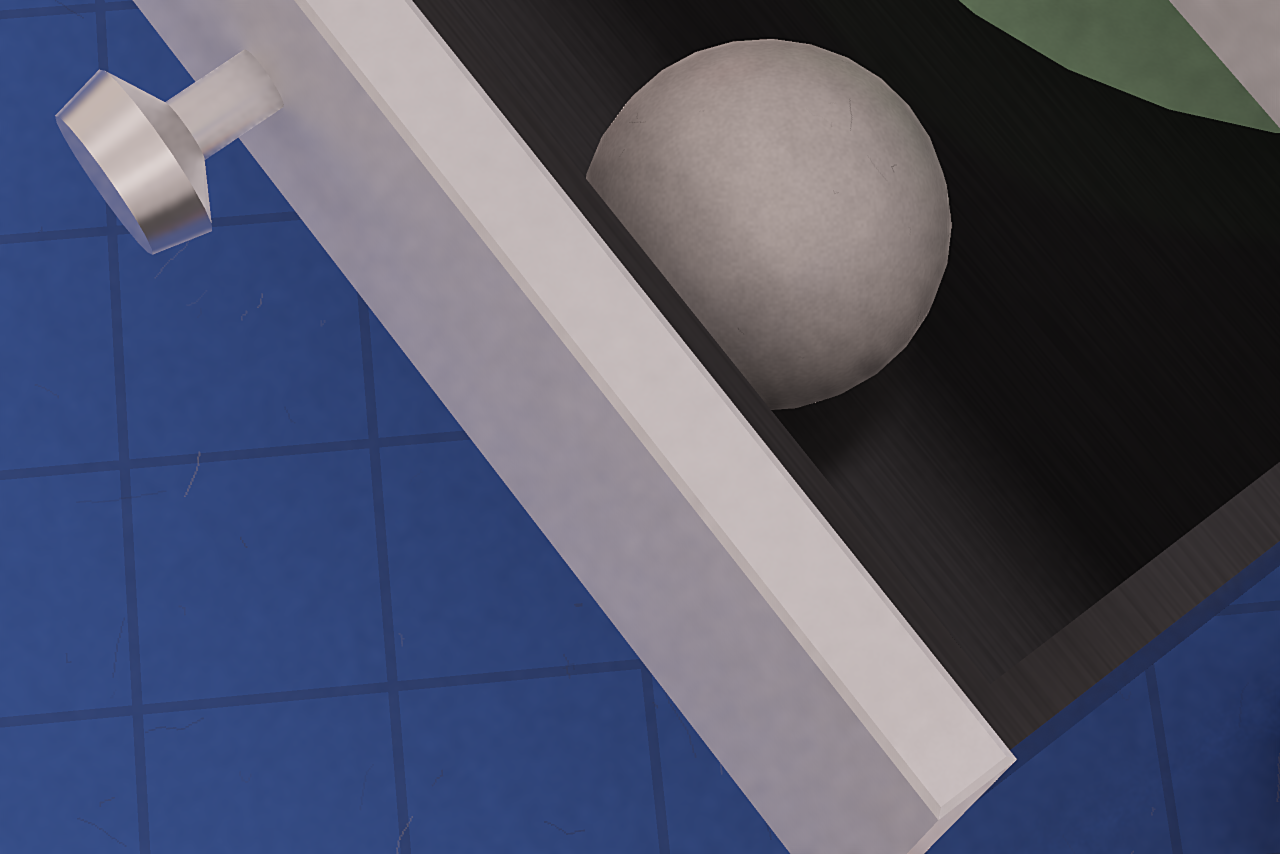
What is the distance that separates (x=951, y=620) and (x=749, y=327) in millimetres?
67

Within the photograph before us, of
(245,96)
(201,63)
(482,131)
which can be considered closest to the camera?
(482,131)

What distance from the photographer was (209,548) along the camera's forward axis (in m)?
0.587

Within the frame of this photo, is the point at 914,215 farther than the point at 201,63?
No

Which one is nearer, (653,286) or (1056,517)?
(653,286)

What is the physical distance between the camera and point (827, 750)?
368 millimetres

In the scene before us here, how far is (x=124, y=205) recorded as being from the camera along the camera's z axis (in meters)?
0.404

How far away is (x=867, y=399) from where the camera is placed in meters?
0.462

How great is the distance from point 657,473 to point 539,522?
102 millimetres

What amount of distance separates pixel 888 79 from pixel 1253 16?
0.476 feet

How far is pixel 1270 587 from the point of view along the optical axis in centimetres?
59.4

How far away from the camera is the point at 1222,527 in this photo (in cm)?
36.9

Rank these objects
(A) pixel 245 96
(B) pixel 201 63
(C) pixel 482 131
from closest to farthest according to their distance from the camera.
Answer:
(C) pixel 482 131
(A) pixel 245 96
(B) pixel 201 63

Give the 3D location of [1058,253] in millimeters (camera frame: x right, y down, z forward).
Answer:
(69, -29, 471)

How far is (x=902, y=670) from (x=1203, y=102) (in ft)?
0.491

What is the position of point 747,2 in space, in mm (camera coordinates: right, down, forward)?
(18, -71, 481)

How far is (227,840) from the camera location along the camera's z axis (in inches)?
22.48

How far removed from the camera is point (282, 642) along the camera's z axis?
583 mm

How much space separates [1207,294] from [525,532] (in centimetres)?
17.4

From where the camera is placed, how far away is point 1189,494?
0.460 meters

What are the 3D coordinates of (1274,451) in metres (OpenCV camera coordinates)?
(0.102, 0.004, 0.463)

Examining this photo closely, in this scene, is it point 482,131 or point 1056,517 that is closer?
point 482,131
